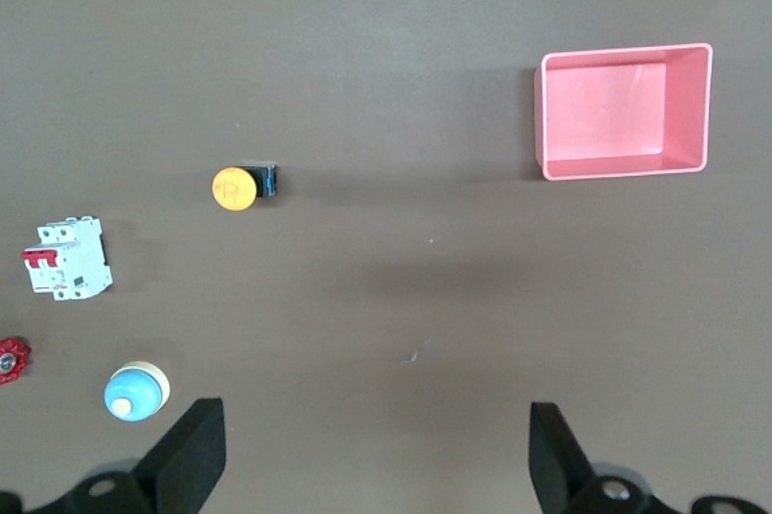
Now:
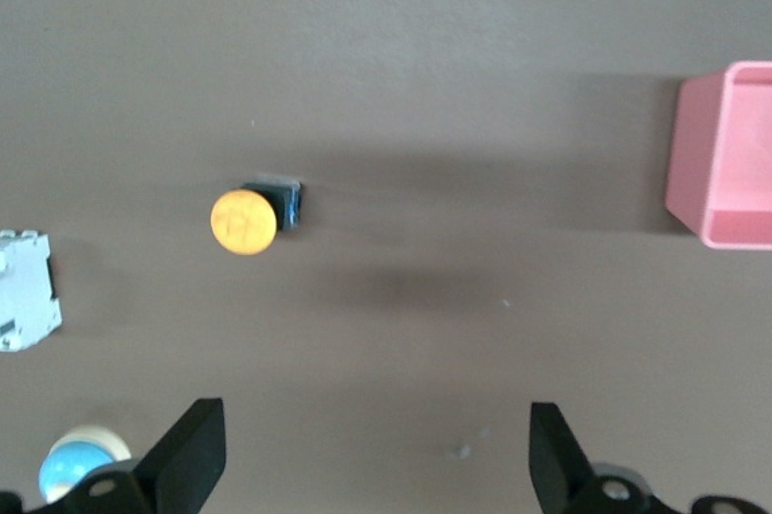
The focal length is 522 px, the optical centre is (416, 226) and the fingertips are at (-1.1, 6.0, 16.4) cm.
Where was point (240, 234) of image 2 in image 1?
[233, 196]
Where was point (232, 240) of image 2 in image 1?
[228, 201]
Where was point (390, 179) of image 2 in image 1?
[336, 157]
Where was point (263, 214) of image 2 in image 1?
[246, 182]
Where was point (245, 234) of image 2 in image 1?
[235, 196]
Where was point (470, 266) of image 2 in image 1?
[401, 216]
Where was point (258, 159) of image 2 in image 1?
[243, 150]
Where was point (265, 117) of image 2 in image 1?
[245, 120]
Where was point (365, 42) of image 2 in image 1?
[311, 62]
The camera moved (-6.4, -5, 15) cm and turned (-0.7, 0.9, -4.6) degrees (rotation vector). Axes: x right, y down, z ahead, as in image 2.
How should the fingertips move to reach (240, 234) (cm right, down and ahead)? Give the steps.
Same point in image 1: (233, 196)
Lens distortion: small
Without the rotation = (233, 196) rotated by (0.7, -0.9, 4.6) degrees = (227, 174)
Parallax in y = 174 − 234 = -60 px
Pixels from centre = 174 − 226 = -52 px
Depth = (focal length × move down − pixels from centre × move ahead) / parallax = (522 × (-5) − (-52) × 15) / (-60) = (-2610 − (-780)) / (-60) = -1830 / (-60) = 30.5 cm
Right of the camera = (x − centre x) × depth / focal length = (240 − 416) × 30.5 / 522 = -10.3 cm
Down from the camera = (y − centre y) × depth / focal length = (234 − 226) × 30.5 / 522 = 0.5 cm
Offset = (right, down, depth) − fingertips = (-10.3, 0.5, 30.5) − (-1.1, 6.0, 16.4) = (-9.2, -5.5, 14.1) cm
Would closing now pinch that exact spot? no
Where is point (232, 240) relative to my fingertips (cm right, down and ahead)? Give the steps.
Same point in image 1: (228, 201)
Lens distortion: small
Without the rotation = (228, 201) rotated by (0.7, -0.9, 4.6) degrees = (221, 179)
Parallax in y = 179 − 240 = -61 px
Pixels from centre = 179 − 226 = -47 px
Depth = (focal length × move down − pixels from centre × move ahead) / parallax = (522 × (-5) − (-47) × 15) / (-61) = (-2610 − (-705)) / (-61) = -1905 / (-61) = 31.2 cm
Right of the camera = (x − centre x) × depth / focal length = (232 − 416) × 31.2 / 522 = -11.0 cm
Down from the camera = (y − centre y) × depth / focal length = (240 − 226) × 31.2 / 522 = 0.8 cm
Offset = (right, down, depth) − fingertips = (-11.0, 0.8, 31.2) − (-1.1, 6.0, 16.4) = (-9.9, -5.2, 14.8) cm
Would closing now pinch that exact spot? no
